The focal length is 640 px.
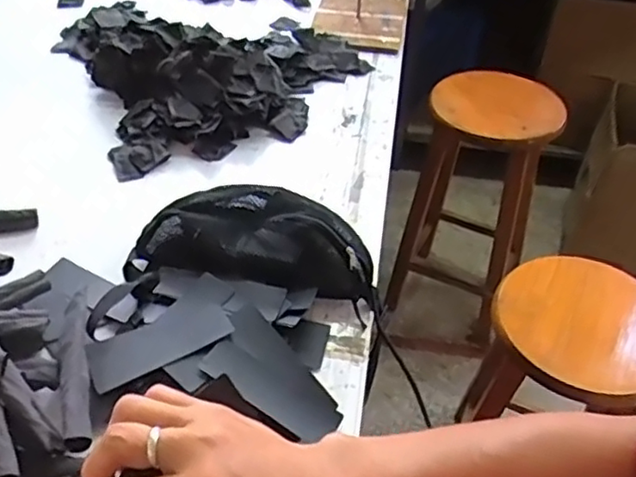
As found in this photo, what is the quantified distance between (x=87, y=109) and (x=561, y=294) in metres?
0.86

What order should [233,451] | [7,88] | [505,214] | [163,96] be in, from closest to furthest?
[233,451] < [163,96] < [7,88] < [505,214]

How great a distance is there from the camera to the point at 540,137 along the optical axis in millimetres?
1388

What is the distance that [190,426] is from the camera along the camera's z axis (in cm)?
33.0

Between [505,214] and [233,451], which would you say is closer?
[233,451]

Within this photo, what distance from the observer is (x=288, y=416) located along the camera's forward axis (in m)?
0.63

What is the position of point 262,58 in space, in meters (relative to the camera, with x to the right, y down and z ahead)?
(-0.089, -0.292, 1.041)

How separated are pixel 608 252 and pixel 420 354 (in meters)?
0.61

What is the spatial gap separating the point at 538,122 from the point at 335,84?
1.748 feet

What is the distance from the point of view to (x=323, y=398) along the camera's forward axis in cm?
65.0

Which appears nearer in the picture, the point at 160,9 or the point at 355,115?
the point at 355,115

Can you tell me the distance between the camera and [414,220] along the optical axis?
184.3 centimetres

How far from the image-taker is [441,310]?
1.80 m

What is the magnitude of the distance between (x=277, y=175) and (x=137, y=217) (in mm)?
216

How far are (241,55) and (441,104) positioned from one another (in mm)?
568

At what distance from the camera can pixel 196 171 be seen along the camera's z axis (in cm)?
93.0

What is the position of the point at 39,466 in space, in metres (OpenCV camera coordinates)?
(-0.251, 0.205, 0.569)

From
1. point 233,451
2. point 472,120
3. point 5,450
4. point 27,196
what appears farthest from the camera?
point 472,120

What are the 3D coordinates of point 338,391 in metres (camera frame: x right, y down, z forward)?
(0.021, 0.159, 0.671)

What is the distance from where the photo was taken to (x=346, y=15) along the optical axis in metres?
1.34

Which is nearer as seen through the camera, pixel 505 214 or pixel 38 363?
pixel 38 363

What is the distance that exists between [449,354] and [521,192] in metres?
0.46

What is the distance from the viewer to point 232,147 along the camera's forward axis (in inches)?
38.48
